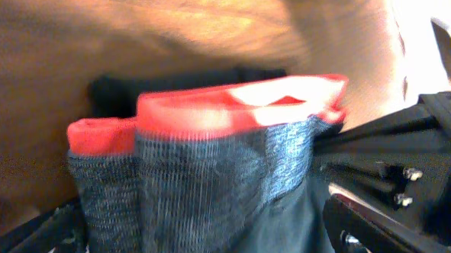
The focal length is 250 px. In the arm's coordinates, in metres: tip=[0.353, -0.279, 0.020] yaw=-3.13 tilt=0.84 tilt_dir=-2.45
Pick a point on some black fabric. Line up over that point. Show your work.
Black fabric: at (114, 92)
Spot straight below the gripper: (160, 190)
Offset right in the image ≈ -0.024 m
Offset up in the image ≈ 0.045 m
Image right, in the arm's axes = (cos(yaw), sin(yaw)) = (cos(-3.13), sin(-3.13)) = (-1.000, -0.012)
Image up, in the arm's axes = (-sin(yaw), cos(yaw)) = (0.012, -1.000)
Move = offset right × image right + offset up × image up = -0.024 × (-1.000, -0.012) + 0.045 × (0.012, -1.000) = (0.025, -0.045) m
New position = tip + move = (0.353, -0.279) + (0.025, -0.045) = (0.378, -0.324) m
Length of the move = √(0.025² + (-0.045)²) = 0.051 m
Lined up to begin with (within 0.02 m)? 0.051 ≥ 0.02, so no
